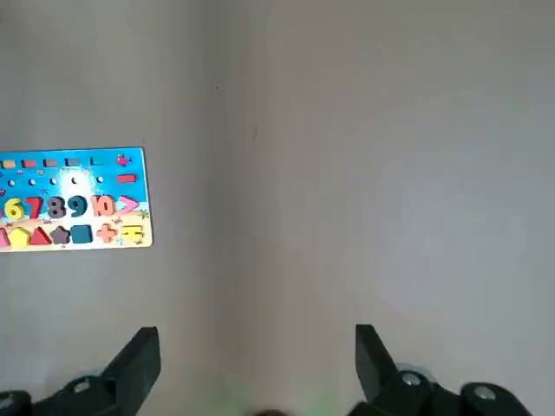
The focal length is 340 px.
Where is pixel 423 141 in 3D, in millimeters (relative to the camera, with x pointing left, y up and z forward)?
(-253, 118, 582)

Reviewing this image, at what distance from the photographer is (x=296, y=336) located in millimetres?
647

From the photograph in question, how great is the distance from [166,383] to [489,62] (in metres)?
0.836

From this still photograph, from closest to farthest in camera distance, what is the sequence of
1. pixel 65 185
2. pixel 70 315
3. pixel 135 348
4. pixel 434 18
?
pixel 135 348 → pixel 434 18 → pixel 65 185 → pixel 70 315

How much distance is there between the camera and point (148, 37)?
0.553m

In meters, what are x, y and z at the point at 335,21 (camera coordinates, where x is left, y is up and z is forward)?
(-0.093, 0.310, 0.548)

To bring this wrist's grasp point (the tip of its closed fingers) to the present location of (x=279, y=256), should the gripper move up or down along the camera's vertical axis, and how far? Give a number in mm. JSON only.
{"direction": "down", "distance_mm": 33}

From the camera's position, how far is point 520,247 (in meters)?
0.616

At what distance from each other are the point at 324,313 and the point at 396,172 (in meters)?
0.294

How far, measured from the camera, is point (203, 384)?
66.5 centimetres

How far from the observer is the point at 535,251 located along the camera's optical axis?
0.617 m

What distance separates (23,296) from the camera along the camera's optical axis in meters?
0.633

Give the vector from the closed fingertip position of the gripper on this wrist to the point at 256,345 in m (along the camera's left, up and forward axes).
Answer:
(0.035, -0.209, 0.495)

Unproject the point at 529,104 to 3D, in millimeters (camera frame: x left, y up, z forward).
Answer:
(-430, 180, 571)

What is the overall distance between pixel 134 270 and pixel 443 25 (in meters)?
0.687

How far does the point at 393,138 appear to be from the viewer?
581mm

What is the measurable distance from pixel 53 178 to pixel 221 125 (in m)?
0.314

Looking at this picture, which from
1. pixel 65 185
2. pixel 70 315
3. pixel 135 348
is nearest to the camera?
pixel 135 348

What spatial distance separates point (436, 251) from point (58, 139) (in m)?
0.707

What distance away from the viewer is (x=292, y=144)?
1.915ft

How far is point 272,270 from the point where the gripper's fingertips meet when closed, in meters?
0.472

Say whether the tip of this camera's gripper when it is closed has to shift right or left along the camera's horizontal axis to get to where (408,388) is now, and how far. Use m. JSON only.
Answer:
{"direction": "right", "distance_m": 0.044}

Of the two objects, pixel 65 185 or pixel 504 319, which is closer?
pixel 65 185

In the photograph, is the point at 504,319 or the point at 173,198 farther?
the point at 504,319

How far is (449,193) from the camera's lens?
0.598 m

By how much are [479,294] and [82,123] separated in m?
0.787

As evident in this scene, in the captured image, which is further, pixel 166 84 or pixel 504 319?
pixel 504 319
